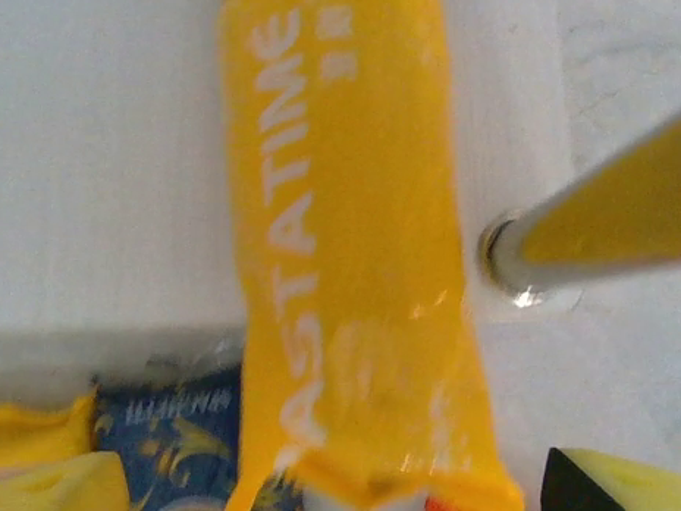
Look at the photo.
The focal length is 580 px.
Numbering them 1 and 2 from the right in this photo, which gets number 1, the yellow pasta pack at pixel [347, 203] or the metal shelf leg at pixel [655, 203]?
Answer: The metal shelf leg.
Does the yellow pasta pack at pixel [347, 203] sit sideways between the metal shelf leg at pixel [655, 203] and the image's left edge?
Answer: Yes.
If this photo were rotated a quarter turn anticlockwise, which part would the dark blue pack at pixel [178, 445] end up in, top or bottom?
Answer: Bottom.
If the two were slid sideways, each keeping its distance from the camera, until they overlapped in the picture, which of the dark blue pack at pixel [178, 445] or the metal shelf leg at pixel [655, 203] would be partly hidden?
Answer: The dark blue pack.
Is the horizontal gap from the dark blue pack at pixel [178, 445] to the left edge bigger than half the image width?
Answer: No.
